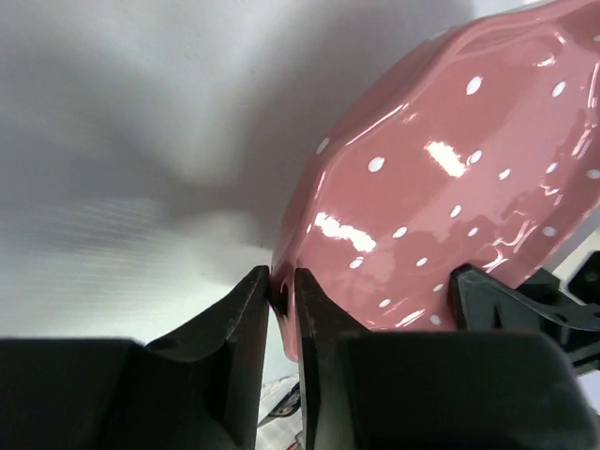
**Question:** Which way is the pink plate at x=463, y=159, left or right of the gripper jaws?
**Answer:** Right

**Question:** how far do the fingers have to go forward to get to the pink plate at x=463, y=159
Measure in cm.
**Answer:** ~3.5 cm

